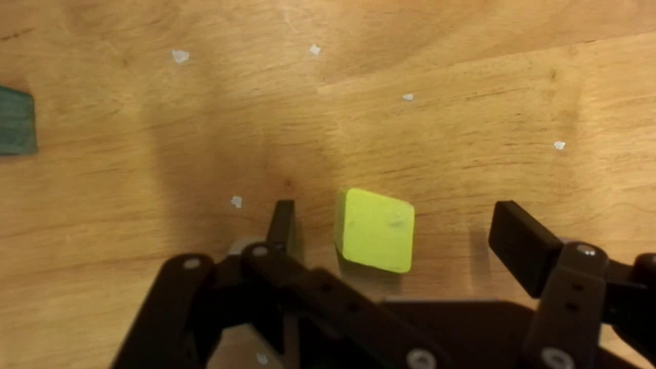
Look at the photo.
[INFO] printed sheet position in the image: No printed sheet visible.
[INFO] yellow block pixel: (378, 230)
